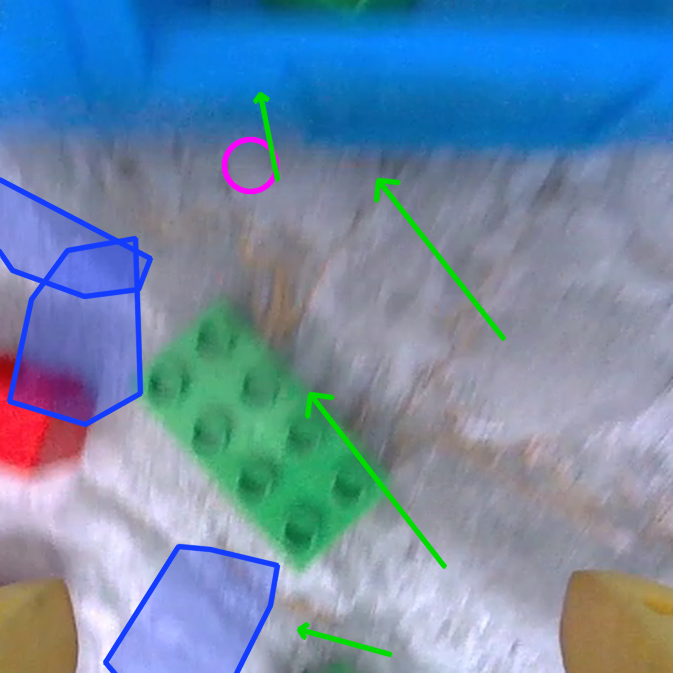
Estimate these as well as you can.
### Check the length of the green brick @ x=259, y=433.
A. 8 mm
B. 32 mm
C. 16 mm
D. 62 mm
D

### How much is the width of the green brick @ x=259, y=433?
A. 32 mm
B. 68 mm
A

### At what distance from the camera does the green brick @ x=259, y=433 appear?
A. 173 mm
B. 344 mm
A

